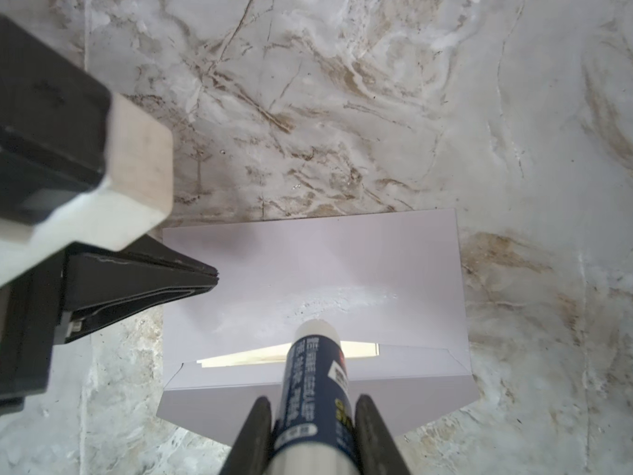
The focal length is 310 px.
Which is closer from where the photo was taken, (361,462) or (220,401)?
(361,462)

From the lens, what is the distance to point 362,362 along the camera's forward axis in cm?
22.4

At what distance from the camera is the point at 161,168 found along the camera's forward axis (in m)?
0.090

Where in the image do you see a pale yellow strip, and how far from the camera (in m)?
(242, 358), 0.228 m

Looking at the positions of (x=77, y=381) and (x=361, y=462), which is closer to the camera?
(x=361, y=462)

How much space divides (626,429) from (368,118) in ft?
0.878

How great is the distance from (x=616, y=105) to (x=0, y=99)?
1.115 ft

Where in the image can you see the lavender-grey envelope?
[309,263]

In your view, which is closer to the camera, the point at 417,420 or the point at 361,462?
the point at 361,462

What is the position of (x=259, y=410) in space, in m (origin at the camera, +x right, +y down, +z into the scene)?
(-0.016, 0.044, 0.086)

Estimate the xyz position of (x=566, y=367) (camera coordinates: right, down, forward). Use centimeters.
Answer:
(17.3, 8.4, 21.8)

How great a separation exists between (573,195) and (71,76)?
0.954ft

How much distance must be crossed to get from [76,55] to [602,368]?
45.8 cm

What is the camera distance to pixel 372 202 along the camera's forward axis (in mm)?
235

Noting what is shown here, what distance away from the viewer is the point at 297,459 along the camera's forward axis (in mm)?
69

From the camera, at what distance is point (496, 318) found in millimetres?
223

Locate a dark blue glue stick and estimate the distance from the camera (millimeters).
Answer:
[316,368], 109 millimeters

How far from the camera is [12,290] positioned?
0.110 m

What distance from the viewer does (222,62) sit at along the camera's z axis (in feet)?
0.821

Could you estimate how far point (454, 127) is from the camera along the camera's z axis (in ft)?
0.779
